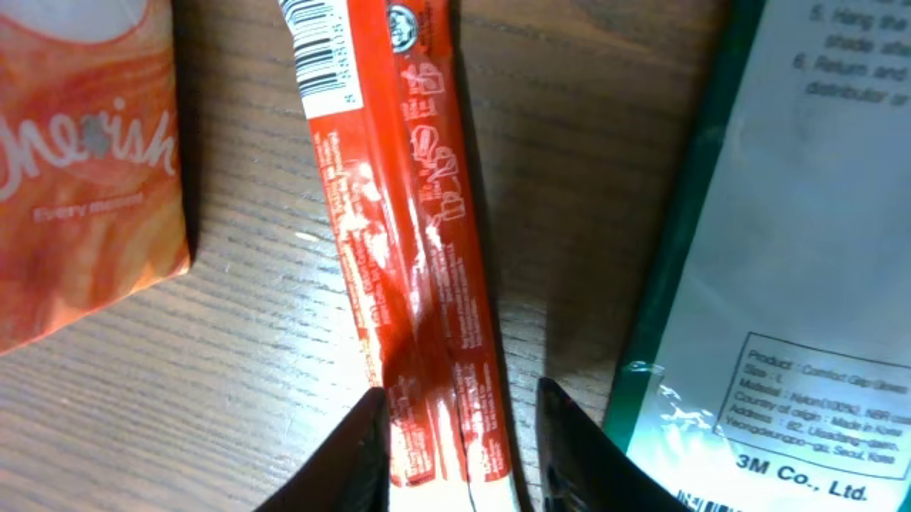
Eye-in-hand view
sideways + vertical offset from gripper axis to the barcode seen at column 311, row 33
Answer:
Left: 24 mm, then up: 73 mm
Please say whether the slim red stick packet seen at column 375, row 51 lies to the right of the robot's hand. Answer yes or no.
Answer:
No
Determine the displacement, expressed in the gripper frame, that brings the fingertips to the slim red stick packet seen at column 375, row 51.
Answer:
Left: 13 mm, then up: 70 mm, then forward: 15 mm
